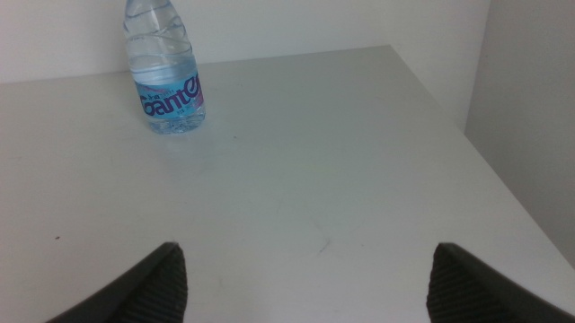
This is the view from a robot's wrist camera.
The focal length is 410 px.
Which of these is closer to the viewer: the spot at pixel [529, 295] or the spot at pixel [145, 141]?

the spot at pixel [529, 295]

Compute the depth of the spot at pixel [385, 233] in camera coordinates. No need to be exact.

12 inches

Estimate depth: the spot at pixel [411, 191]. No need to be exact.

14 inches

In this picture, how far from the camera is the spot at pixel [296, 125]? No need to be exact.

18 inches

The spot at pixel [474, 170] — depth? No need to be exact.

15 inches

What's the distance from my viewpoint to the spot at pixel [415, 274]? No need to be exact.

11 inches

